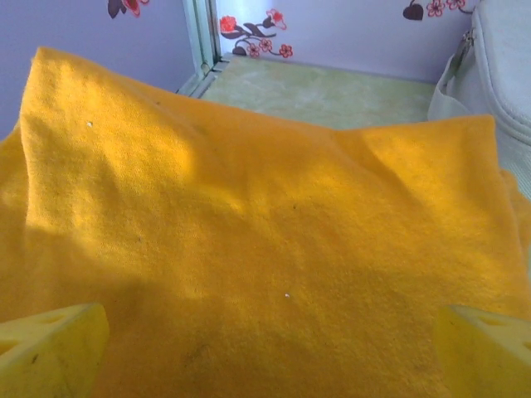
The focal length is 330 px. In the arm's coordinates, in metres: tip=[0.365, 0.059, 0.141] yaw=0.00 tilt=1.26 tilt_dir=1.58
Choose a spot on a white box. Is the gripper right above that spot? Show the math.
White box: pixel (490, 75)
Where the gripper would land: (269, 330)
Gap right in the picture ≈ 0.174 m
Gap up in the picture ≈ 0.210 m
Picture right, in the arm's axes = (cos(yaw), sin(yaw)) = (cos(0.00), sin(0.00)) = (1.000, 0.000)
Picture up, in the arm's axes = (-sin(yaw), cos(yaw)) = (0.000, 1.000)
Move = gap right · picture right + gap up · picture up = 0.174 · (1.000, 0.000) + 0.210 · (0.000, 1.000) = (0.174, 0.210) m
New position = tip + move = (0.365, 0.059) + (0.174, 0.210) = (0.539, 0.269) m
Length of the move = √(0.174² + 0.210²) = 0.273 m
Lined up (within 0.02 m)? 0.273 ≥ 0.02, so no
